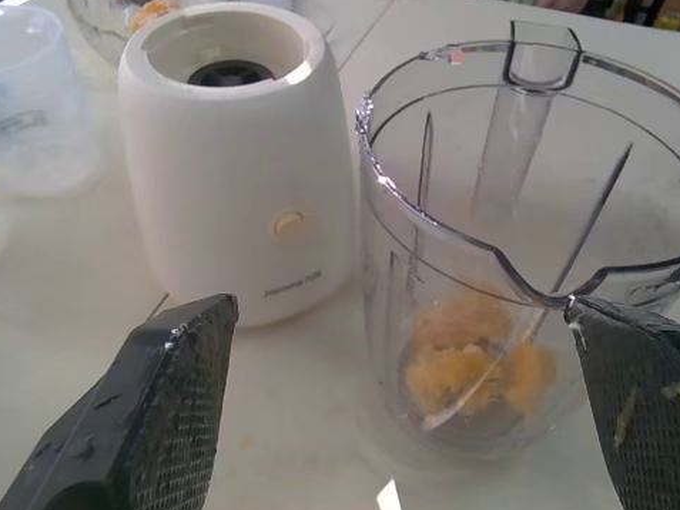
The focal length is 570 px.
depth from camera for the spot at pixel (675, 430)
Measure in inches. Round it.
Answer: about 3 inches
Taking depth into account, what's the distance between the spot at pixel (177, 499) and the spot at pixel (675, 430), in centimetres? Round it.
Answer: about 6 centimetres
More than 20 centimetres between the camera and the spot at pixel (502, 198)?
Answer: yes
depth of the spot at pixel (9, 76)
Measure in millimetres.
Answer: about 361 millimetres
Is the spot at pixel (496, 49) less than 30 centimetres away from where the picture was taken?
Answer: yes
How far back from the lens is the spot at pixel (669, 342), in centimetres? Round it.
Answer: about 7 centimetres
